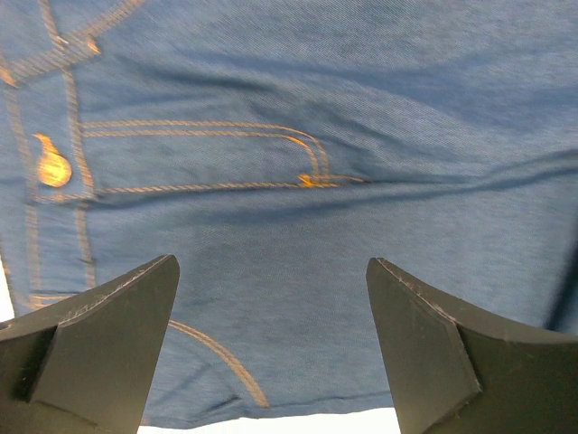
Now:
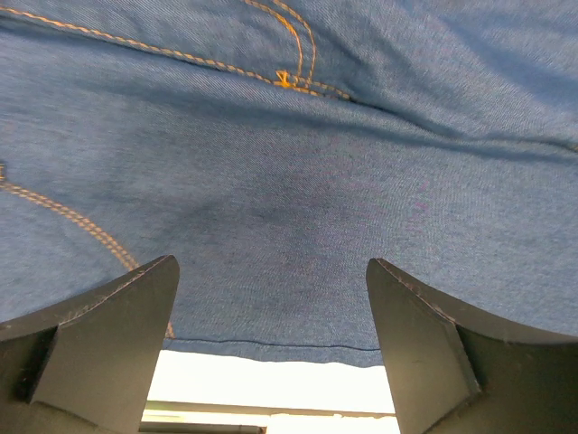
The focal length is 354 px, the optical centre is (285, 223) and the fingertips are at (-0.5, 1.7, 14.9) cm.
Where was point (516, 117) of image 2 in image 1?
[509, 148]
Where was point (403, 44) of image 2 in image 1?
[388, 128]
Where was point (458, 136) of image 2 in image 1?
[467, 180]
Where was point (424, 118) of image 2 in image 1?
[430, 175]
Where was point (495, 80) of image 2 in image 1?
[474, 128]
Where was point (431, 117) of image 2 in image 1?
[435, 172]
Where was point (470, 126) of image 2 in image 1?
[473, 168]
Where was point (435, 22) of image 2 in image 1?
[407, 104]
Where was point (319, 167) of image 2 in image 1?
[352, 237]
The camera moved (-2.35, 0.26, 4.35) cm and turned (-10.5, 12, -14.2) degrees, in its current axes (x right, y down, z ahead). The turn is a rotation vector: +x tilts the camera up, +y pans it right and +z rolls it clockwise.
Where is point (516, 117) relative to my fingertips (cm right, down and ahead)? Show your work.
Same point in image 1: (509, 148)
Lens distortion: small
Without the rotation = (509, 148) rotated by (10.5, -12, 14.2) degrees = (441, 135)
Shift in x = 441 - 516 = -75 px
Pixels from centre = 441 - 285 = 156 px
Depth = (focal length * move right - pixels from centre * move ahead) / shift = (354 * (-2.35) - 156 * 4.35) / (-75) = (-831.9 - 678.6) / (-75) = -1510.5 / (-75) = 20.1 cm
Right of the camera: about 13.3 cm
Down from the camera: about -6.1 cm
From the fingertips = (right, down, depth) - fingertips = (13.3, -6.1, 20.1) - (-0.5, 1.7, 14.9) = (13.8, -7.8, 5.2) cm
If I closed now, would that point be between the fingertips? no
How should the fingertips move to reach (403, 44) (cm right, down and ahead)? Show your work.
Same point in image 1: (388, 128)
Lens distortion: small
Without the rotation = (388, 128) rotated by (10.5, -12, 14.2) degrees = (344, 81)
Shift in x = 344 - 403 = -59 px
Pixels from centre = 344 - 285 = 59 px
Depth = (focal length * move right - pixels from centre * move ahead) / shift = (354 * (-2.35) - 59 * 4.35) / (-59) = (-831.9 - 256.65) / (-59) = -1088.55 / (-59) = 18.4 cm
Right of the camera = (x - centre x) * depth / focal length = (403 - 285) * 18.4 / 354 = 6.1 cm
Down from the camera = (y - centre y) * depth / focal length = (44 - 223) * 18.4 / 354 = -9.3 cm
From the fingertips = (right, down, depth) - fingertips = (6.1, -9.3, 18.4) - (-0.5, 1.7, 14.9) = (6.6, -11.0, 3.5) cm
If I closed now, would that point be between the fingertips? no
